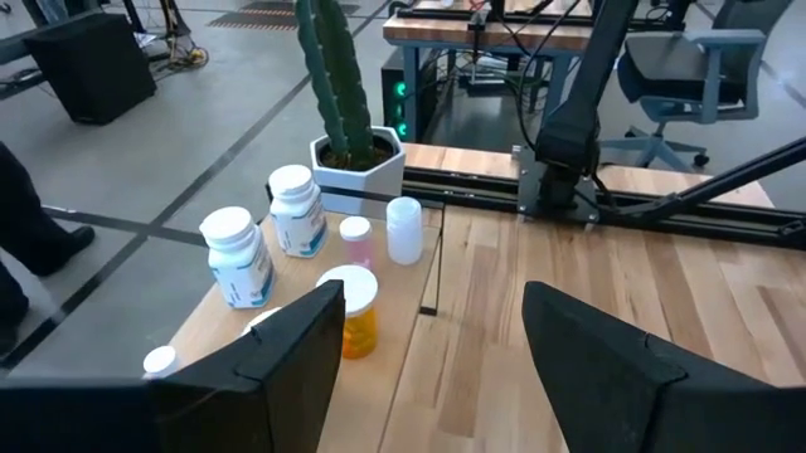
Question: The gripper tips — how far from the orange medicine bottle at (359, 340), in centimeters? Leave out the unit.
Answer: 22.0

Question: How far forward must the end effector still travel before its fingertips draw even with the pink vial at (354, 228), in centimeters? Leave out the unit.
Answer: 24.3

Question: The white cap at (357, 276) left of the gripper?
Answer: Yep

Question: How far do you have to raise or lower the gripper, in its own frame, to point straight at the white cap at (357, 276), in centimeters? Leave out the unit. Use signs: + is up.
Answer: -8.4

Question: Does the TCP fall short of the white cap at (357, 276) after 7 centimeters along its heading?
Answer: Yep

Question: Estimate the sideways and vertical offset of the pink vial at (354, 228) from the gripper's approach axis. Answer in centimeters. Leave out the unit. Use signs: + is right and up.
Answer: (-5.6, -6.6)

